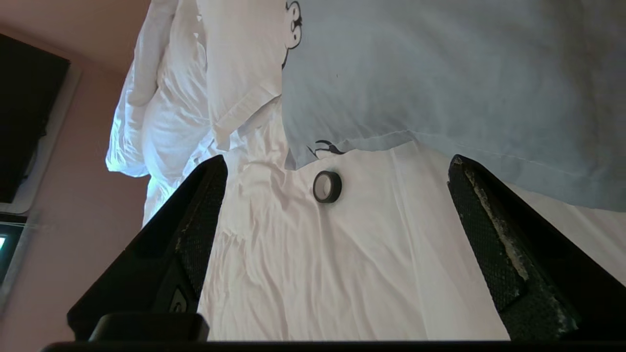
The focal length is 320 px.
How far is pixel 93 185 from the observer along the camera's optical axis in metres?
2.307

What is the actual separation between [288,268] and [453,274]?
12.46 inches

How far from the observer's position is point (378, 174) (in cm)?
47.9

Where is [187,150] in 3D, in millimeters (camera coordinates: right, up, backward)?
(-447, 96, -1126)

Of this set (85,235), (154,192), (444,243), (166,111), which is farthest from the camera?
(85,235)

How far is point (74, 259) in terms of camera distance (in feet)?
6.701

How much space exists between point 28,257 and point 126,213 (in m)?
0.603

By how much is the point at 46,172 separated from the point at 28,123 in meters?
0.354

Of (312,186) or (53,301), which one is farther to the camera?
(53,301)

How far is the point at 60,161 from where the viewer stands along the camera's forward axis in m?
2.235

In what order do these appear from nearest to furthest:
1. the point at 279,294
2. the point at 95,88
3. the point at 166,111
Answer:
the point at 279,294, the point at 166,111, the point at 95,88

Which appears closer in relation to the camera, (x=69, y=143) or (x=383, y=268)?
(x=383, y=268)

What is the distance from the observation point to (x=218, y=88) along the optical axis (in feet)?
2.598

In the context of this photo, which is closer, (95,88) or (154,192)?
(154,192)

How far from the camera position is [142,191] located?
98.88 inches

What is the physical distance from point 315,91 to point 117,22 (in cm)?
280.8

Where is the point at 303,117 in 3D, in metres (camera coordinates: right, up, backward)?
(-0.010, 0.061, -0.327)

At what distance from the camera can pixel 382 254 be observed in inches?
16.85

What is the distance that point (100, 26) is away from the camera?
240.9 cm

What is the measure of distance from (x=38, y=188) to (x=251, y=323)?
7.381ft

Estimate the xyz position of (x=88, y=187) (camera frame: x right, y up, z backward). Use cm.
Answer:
(-162.4, -7.3, -228.1)

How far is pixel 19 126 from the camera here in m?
2.116

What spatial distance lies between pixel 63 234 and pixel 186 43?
188.3 cm
